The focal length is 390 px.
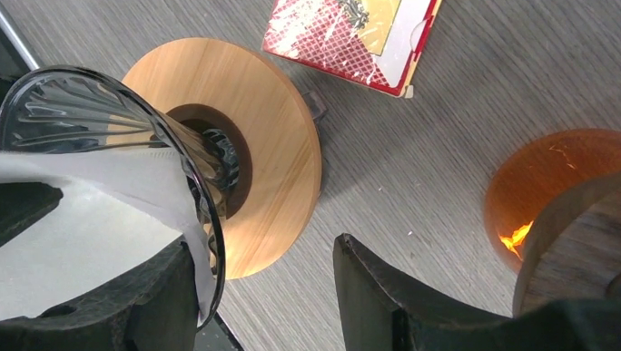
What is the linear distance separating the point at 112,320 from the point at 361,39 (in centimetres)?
20.3

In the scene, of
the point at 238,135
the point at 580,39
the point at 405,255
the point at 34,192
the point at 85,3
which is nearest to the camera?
the point at 34,192

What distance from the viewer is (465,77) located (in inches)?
9.21

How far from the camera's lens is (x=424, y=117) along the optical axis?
0.802ft

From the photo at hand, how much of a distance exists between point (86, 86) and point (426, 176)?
0.637ft

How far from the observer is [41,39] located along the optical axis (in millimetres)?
328

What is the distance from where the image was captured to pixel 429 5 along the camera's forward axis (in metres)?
0.214

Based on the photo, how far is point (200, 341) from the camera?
332 mm

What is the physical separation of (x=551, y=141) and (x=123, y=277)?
0.220 m

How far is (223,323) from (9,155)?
234 millimetres

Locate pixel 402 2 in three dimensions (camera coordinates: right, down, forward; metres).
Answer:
(0.048, -0.092, 0.217)

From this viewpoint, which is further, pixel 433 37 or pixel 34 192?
pixel 433 37

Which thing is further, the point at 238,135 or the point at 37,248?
the point at 238,135

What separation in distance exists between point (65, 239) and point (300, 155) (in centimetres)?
9.7

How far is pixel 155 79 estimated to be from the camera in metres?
0.190

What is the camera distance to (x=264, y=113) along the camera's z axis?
0.175 m

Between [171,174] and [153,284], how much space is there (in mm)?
46

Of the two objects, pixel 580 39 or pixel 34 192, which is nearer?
pixel 34 192

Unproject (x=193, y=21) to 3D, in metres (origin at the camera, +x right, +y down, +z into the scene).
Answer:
(-0.084, -0.111, 0.280)

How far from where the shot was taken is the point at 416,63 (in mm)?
223

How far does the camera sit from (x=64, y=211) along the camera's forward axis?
5.43 inches

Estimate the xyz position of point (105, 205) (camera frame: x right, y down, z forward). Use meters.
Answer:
(-0.077, 0.011, 0.140)

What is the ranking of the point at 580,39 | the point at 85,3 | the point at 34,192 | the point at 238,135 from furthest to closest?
1. the point at 85,3
2. the point at 580,39
3. the point at 238,135
4. the point at 34,192
